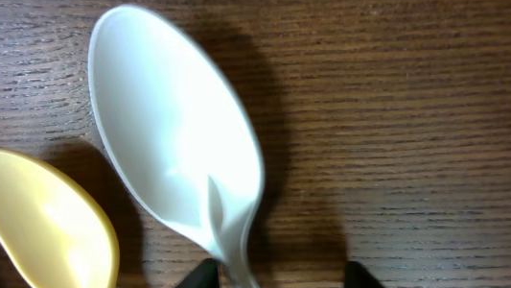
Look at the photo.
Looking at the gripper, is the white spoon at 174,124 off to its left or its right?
Horizontally, the white spoon at 174,124 is offset from the gripper to the left.
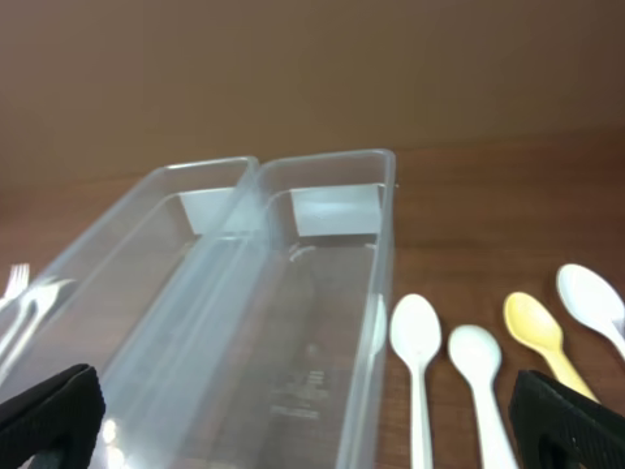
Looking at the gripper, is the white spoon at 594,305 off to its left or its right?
Horizontally, the white spoon at 594,305 is offset from the gripper to the right.
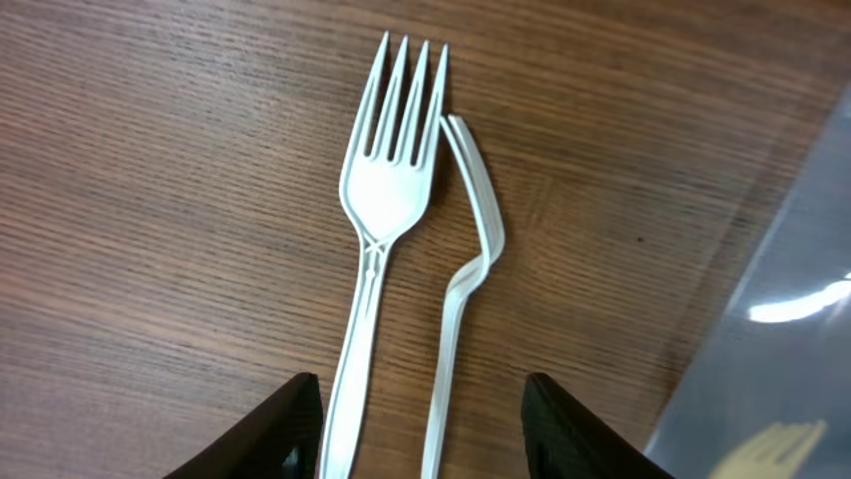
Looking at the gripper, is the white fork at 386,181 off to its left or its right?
Horizontally, the white fork at 386,181 is offset from the gripper to the left.
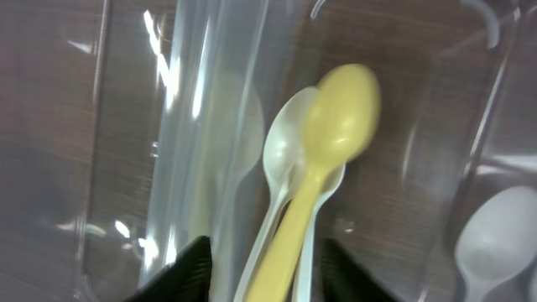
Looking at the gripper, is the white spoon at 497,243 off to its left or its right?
Horizontally, the white spoon at 497,243 is offset from the gripper to the right.
